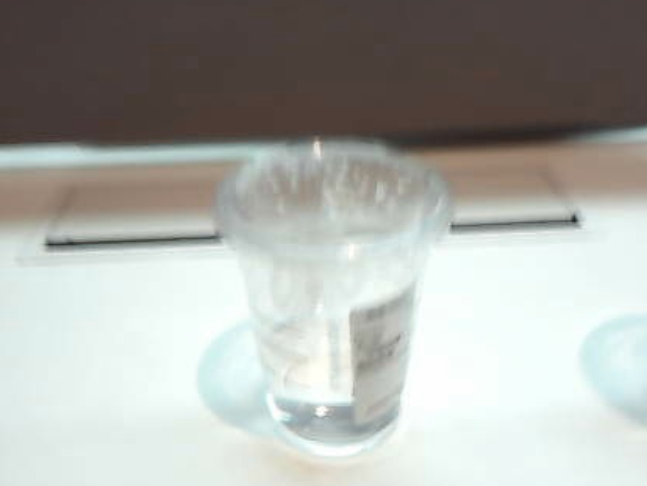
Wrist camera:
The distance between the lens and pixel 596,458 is 32.0cm.
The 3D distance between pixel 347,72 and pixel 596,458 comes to 37.0cm.
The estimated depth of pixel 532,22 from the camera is 56.8cm.
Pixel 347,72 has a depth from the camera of 58.5cm.
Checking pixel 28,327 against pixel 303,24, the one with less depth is pixel 28,327.
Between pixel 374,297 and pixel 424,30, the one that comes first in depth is pixel 374,297.
